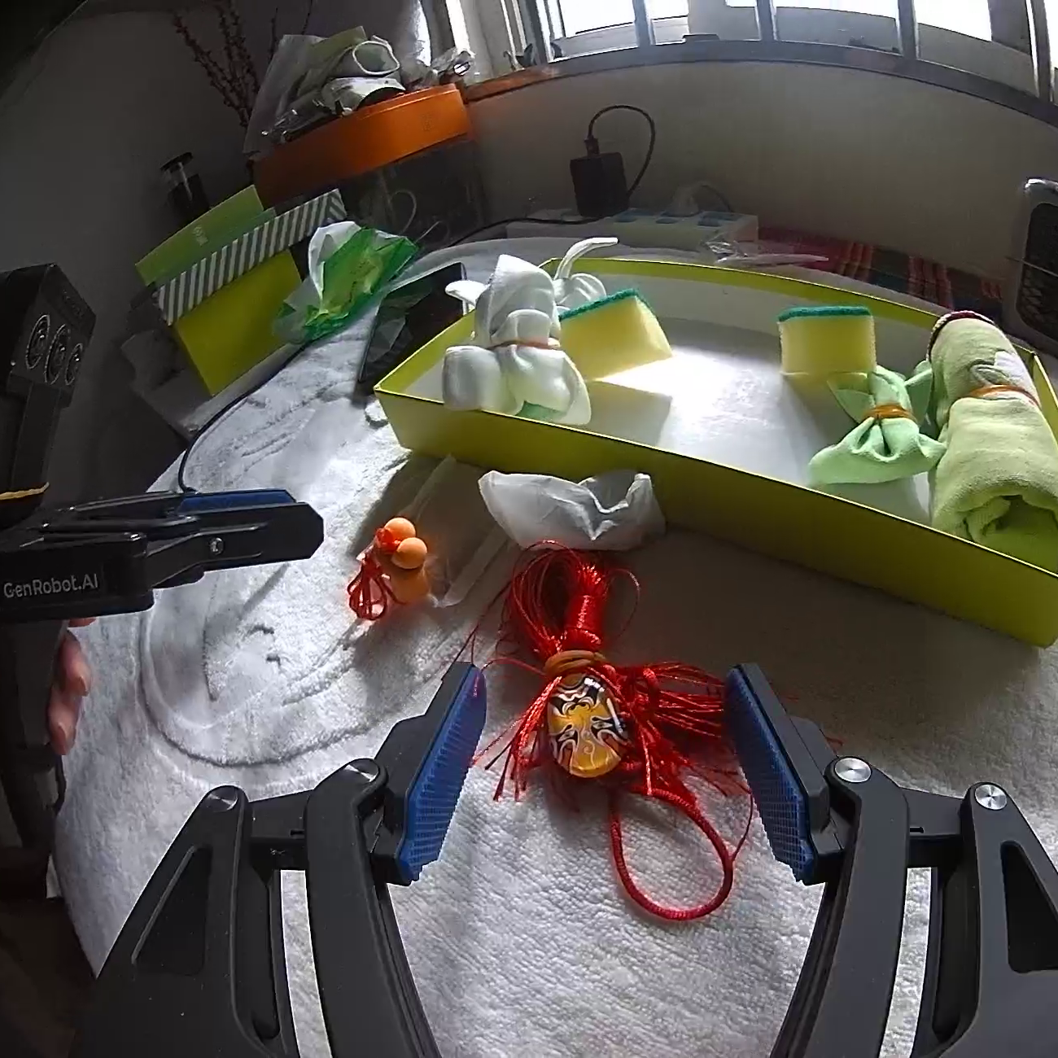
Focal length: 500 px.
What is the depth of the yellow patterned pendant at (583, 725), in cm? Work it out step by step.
Real size ≈ 1.7 cm
Edge pixels: (550, 734), (618, 717)
Apparent size = √((618 - 550)² + (734 - 717)²) = 70 px
Depth = focal length × real size / apparent size = 500 × 1.7 / 70 = 12.1 cm
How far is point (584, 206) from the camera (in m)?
0.41
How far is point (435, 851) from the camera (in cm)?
7.4
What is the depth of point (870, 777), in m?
0.07
